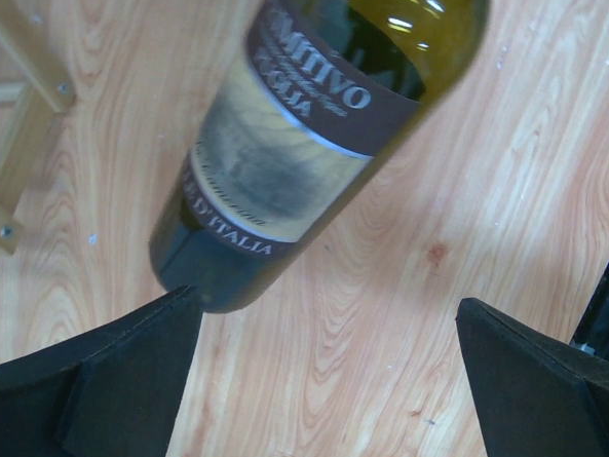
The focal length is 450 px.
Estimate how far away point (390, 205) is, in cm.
30.2
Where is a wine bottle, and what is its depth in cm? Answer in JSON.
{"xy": [350, 62], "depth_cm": 14.0}
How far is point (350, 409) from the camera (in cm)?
34.9
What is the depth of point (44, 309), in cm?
33.9
